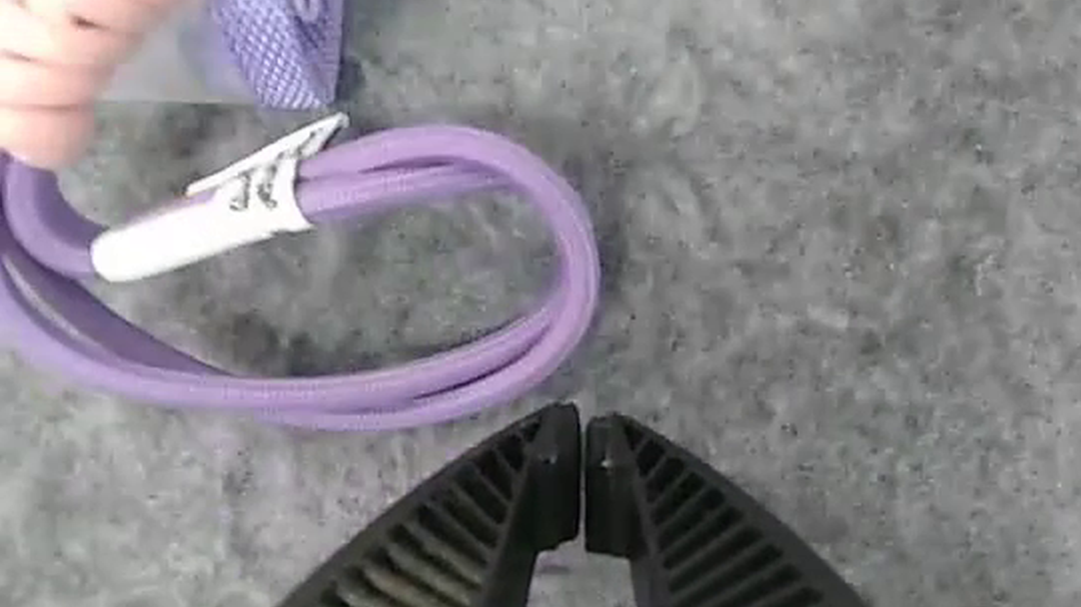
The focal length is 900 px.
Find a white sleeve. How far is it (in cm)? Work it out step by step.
Position in the image: (162, 242)
Endpoints: (212, 177), (246, 244)
Apparent span = √((246 − 212)² + (244 − 177)²) = 75 px
Actual span ≈ 1.0 cm
Depth = focal length × actual span / apparent span = 900 × 1.0 / 75 = 12.0 cm
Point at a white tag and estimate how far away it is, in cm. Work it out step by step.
Position in the image: (252, 174)
Endpoints: (212, 176), (247, 245)
Apparent span = √((247 − 212)² + (245 − 176)²) = 77 px
Actual span ≈ 1.1 cm
Depth = focal length × actual span / apparent span = 900 × 1.1 / 77 = 12.9 cm
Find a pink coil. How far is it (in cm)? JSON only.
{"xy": [74, 16], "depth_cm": 10.5}
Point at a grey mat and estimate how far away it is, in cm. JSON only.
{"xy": [918, 108], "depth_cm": 14.8}
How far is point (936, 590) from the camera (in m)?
0.137
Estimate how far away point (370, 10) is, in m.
0.145
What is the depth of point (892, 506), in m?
0.138
